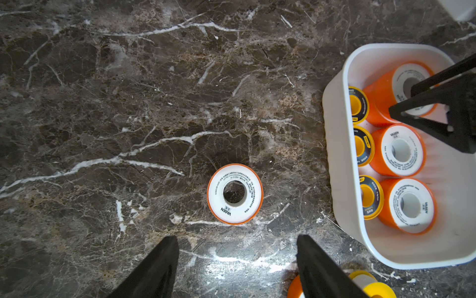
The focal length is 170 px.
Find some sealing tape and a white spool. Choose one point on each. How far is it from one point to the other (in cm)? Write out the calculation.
Sealing tape: pixel (409, 211), depth ≈ 23.2 cm
White spool: pixel (232, 213), depth ≈ 21.0 cm
Gap across the image ≈ 24.7 cm
Depth gap = 23.2 - 21.0 = 2.2 cm
Straight-line distance = √(gap across the image² + depth gap²) = √(24.7² + 2.2²) = 24.8 cm
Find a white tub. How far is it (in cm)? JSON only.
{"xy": [384, 57], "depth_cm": 22.0}
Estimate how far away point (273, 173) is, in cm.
24.4
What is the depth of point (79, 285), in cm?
20.7
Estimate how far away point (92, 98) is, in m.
0.233
